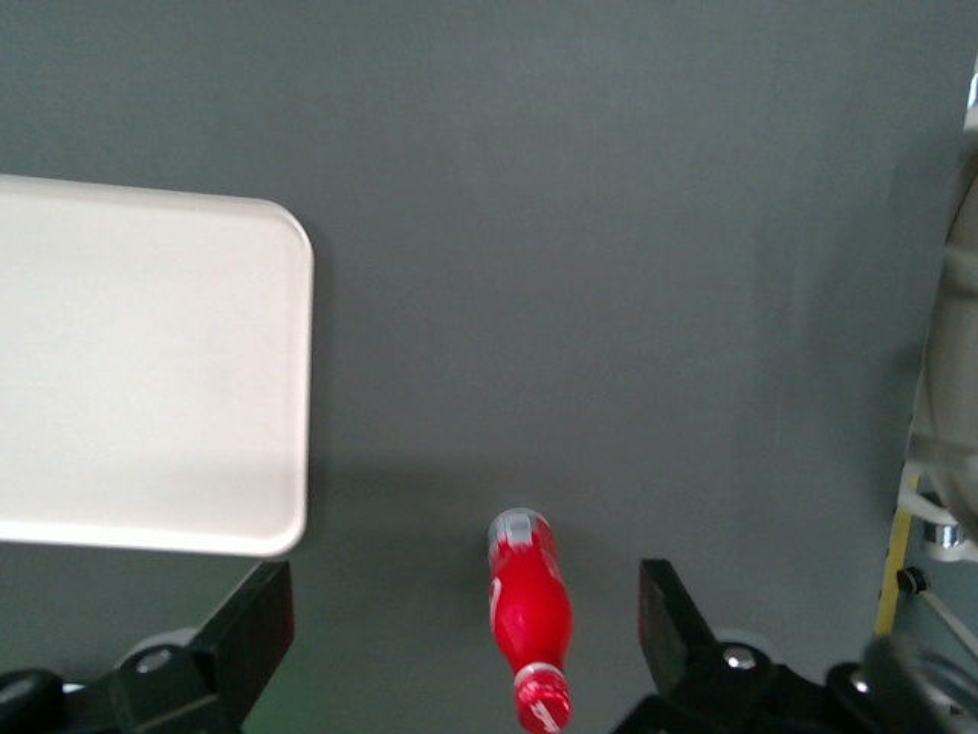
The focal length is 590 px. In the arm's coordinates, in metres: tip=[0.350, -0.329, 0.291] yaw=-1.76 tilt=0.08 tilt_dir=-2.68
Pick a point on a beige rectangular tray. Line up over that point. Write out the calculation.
Beige rectangular tray: at (138, 383)
Where the gripper would land: (465, 364)
Gap right in the image ≈ -0.241 m
Gap up in the image ≈ -0.004 m
Image right, in the arm's axes = (cos(yaw), sin(yaw)) = (cos(-1.76), sin(-1.76)) = (-0.188, -0.982)
Image up, in the arm's axes = (-sin(yaw), cos(yaw)) = (0.982, -0.188)
Move = gap right × image right + gap up × image up = -0.241 × (-0.188, -0.982) + (-0.004) × (0.982, -0.188) = (0.041, 0.237) m
Target = tip + move = (0.350, -0.329) + (0.041, 0.237) = (0.391, -0.092) m
Distance to move = √(0.041² + 0.237²) = 0.241 m
Lined up before the move (within 0.02 m)? 0.241 ≥ 0.02, so no
